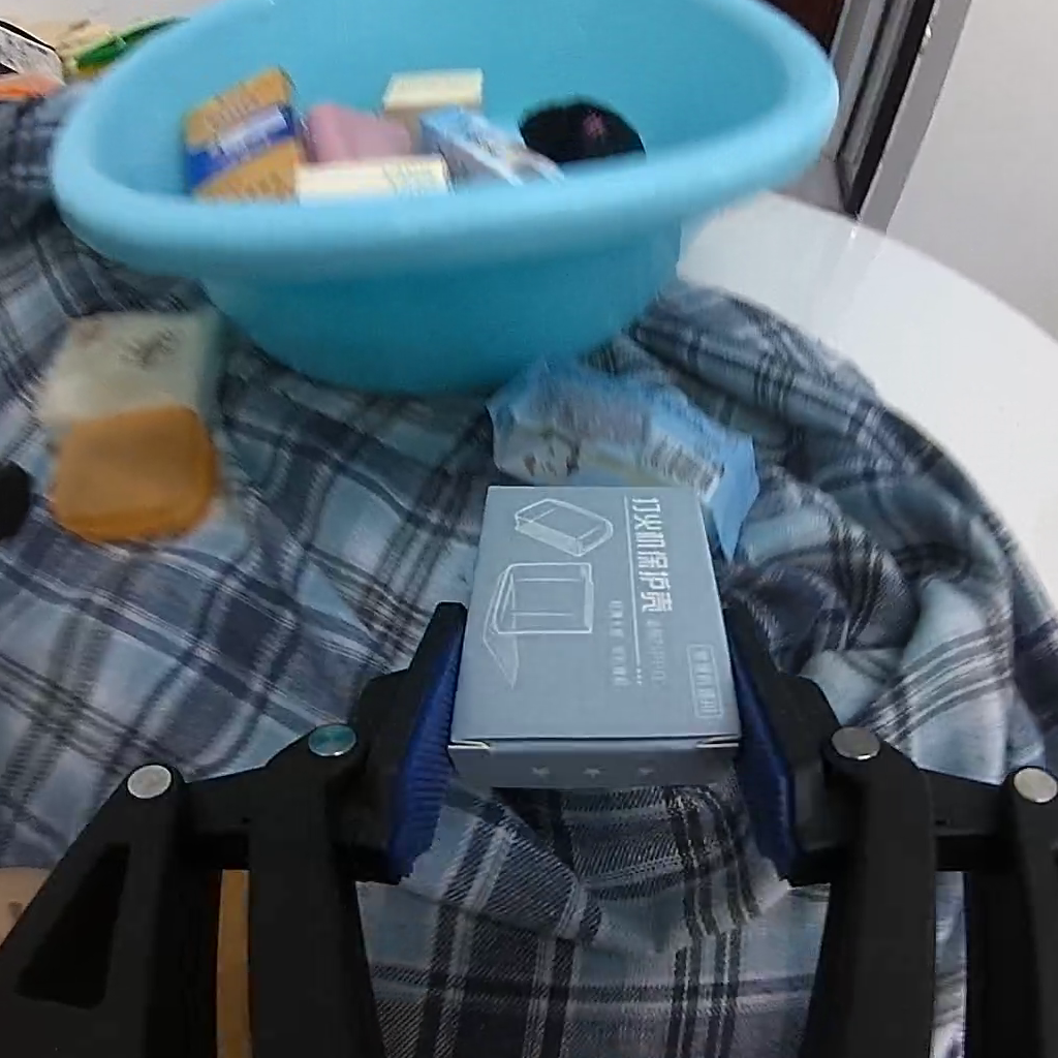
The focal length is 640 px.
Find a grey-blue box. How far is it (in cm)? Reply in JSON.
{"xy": [597, 667], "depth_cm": 10.6}
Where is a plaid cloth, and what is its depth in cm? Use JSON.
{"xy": [615, 947], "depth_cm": 11.8}
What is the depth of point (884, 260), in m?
0.409
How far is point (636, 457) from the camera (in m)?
0.184
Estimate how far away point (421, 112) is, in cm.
30.5
